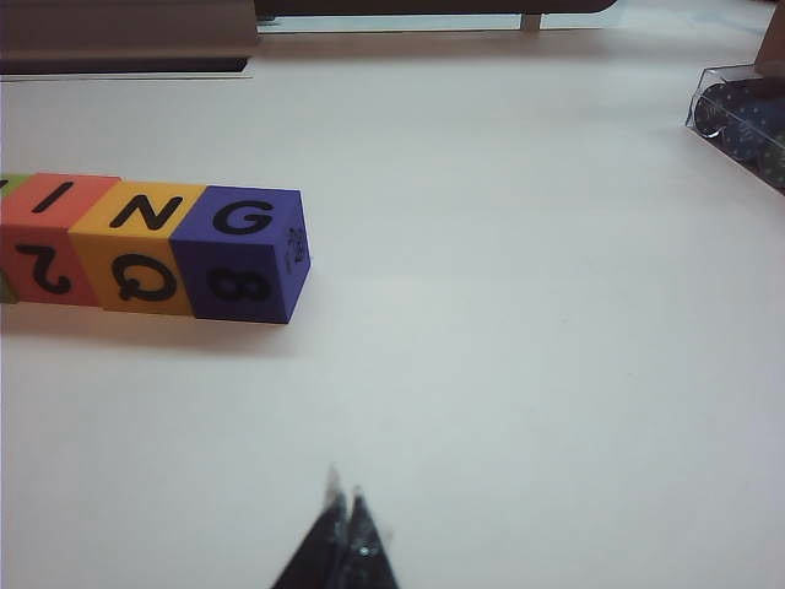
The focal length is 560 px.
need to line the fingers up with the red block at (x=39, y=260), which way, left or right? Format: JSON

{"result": "left"}

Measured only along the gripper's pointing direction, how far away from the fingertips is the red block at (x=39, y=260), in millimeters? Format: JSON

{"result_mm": 188}

